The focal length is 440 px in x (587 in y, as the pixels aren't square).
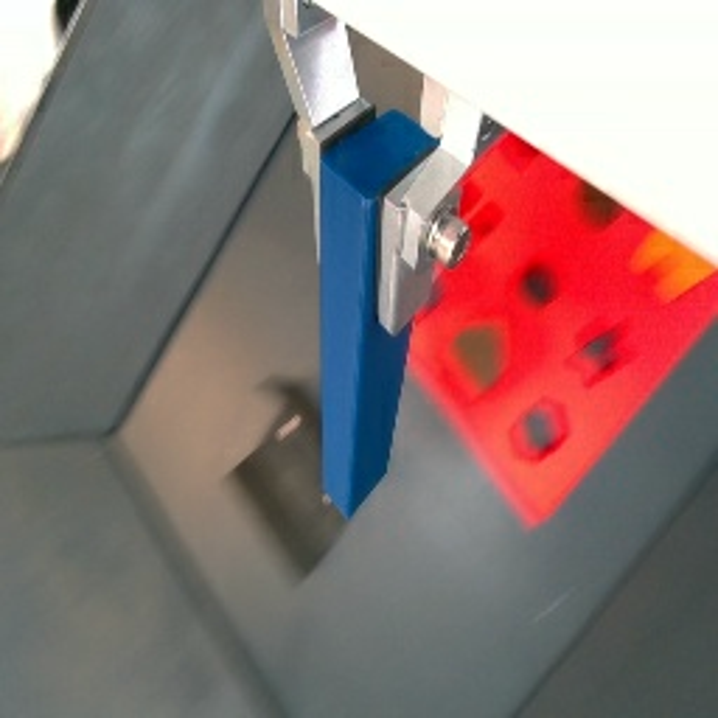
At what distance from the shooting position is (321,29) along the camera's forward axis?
118 mm

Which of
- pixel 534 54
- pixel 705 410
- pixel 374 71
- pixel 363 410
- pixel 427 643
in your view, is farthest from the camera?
pixel 374 71

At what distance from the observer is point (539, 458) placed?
0.375 meters

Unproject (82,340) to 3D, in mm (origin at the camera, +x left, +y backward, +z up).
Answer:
(332, -537, 17)

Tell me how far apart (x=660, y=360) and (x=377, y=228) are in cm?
32.7

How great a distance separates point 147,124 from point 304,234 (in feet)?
0.642

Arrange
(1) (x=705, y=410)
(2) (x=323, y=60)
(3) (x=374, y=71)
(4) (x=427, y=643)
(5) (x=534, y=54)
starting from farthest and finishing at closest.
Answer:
(3) (x=374, y=71) > (4) (x=427, y=643) > (1) (x=705, y=410) > (2) (x=323, y=60) > (5) (x=534, y=54)

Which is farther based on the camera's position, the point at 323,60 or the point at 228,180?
the point at 228,180

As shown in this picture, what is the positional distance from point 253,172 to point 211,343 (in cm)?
16.5

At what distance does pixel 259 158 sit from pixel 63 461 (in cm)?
38.4

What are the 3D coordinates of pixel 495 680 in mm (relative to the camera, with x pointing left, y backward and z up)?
(-138, -415, -231)

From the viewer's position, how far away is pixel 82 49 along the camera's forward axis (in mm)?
452

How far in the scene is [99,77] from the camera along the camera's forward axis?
0.462 meters

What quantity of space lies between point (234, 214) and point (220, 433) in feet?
0.663

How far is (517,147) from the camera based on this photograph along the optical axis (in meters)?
0.398

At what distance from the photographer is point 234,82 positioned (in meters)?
0.494

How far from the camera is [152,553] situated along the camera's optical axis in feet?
1.736

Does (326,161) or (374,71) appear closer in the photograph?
(326,161)

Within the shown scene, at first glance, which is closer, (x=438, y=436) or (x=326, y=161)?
(x=326, y=161)

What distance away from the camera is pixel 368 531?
464 mm

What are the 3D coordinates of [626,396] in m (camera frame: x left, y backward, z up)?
(-0.223, -0.350, -0.023)

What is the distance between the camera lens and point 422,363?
40.8 cm

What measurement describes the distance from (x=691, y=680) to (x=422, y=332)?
0.282 metres
